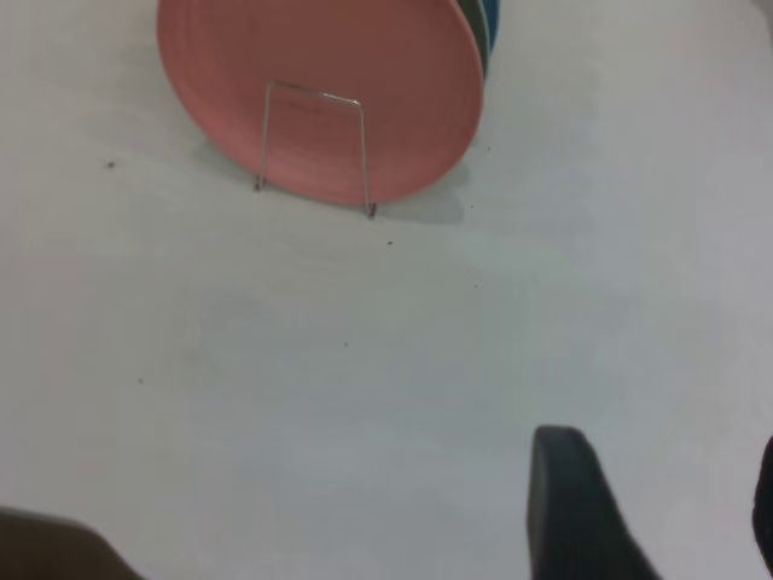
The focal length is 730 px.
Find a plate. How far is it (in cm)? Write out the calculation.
Location: (326, 48)
Endpoints: (186, 109), (481, 109)
Apparent size = 481 - 186 = 295 px
Real size ~ 20.0 cm
Depth = focal length * real size / apparent size = 730 * 20.0 / 295 = 49.5 cm
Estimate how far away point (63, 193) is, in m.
0.510
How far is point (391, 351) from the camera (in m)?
0.474
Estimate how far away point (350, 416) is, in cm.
44.9
